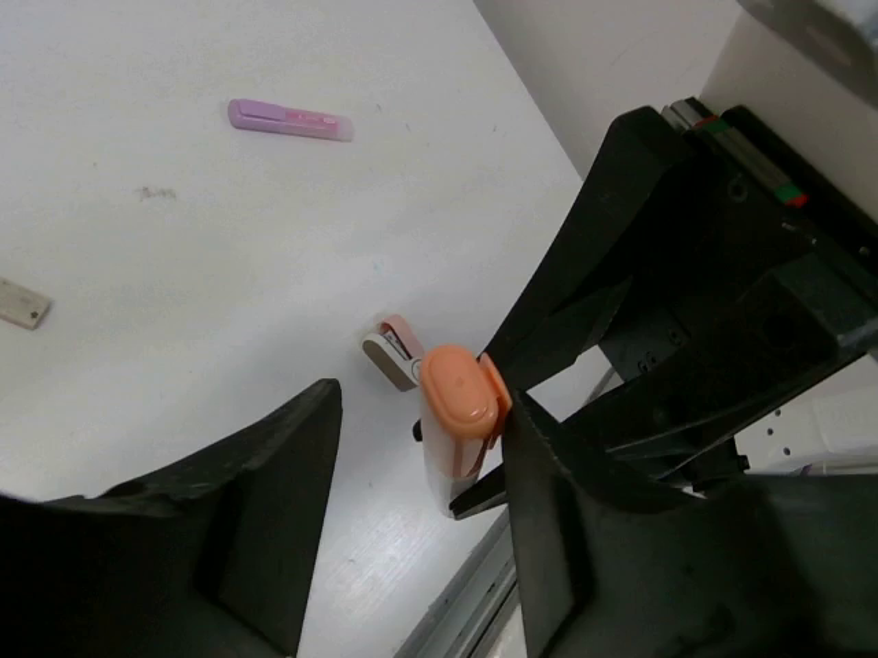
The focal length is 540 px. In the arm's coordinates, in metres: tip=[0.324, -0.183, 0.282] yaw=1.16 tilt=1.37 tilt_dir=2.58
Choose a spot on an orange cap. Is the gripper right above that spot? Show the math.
Orange cap: at (461, 390)
Where the gripper would land: (417, 393)
Error right in the picture ≈ -0.006 m, ignoring height (the point only appears right of the landing spot because of the viewpoint)
Error up in the picture ≈ -0.008 m
Picture right, in the arm's axes = (cos(yaw), sin(yaw)) = (cos(1.16), sin(1.16)) = (0.399, 0.917)
Picture up, in the arm's axes = (-sin(yaw), cos(yaw)) = (-0.917, 0.399)
Move = error right * picture right + error up * picture up = -0.006 * (0.399, 0.917) + (-0.008) * (-0.917, 0.399) = (0.005, -0.009) m
Target = tip + move = (0.324, -0.183) + (0.005, -0.009) = (0.329, -0.192) m
Distance to move = sqrt(0.005^2 + (-0.009)^2) = 0.010 m
Lined up (within 0.02 m)? 0.010 < 0.02, so yes
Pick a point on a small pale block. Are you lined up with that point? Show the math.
Small pale block: at (22, 305)
Where the gripper would land: (417, 393)
Error right in the picture ≈ -0.114 m
Error up in the picture ≈ 0.100 m
Picture right, in the arm's axes = (cos(yaw), sin(yaw)) = (cos(1.16), sin(1.16)) = (0.399, 0.917)
Picture up, in the arm's axes = (-sin(yaw), cos(yaw)) = (-0.917, 0.399)
Move = error right * picture right + error up * picture up = -0.114 * (0.399, 0.917) + 0.100 * (-0.917, 0.399) = (-0.137, -0.065) m
Target = tip + move = (0.324, -0.183) + (-0.137, -0.065) = (0.187, -0.248) m
Distance to move = sqrt((-0.137)^2 + (-0.065)^2) = 0.152 m
Lined up (within 0.02 m)? 0.152 >= 0.02, so no
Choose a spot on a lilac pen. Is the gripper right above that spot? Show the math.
Lilac pen: at (288, 118)
Where the gripper would land: (417, 393)
Error right in the picture ≈ 0.018 m, ignoring height (the point only appears left of the landing spot because of the viewpoint)
Error up in the picture ≈ 0.324 m
Picture right, in the arm's axes = (cos(yaw), sin(yaw)) = (cos(1.16), sin(1.16)) = (0.399, 0.917)
Picture up, in the arm's axes = (-sin(yaw), cos(yaw)) = (-0.917, 0.399)
Move = error right * picture right + error up * picture up = 0.018 * (0.399, 0.917) + 0.324 * (-0.917, 0.399) = (-0.290, 0.146) m
Target = tip + move = (0.324, -0.183) + (-0.290, 0.146) = (0.034, -0.037) m
Distance to move = sqrt((-0.290)^2 + 0.146^2) = 0.325 m
Lined up (within 0.02 m)? 0.325 >= 0.02, so no
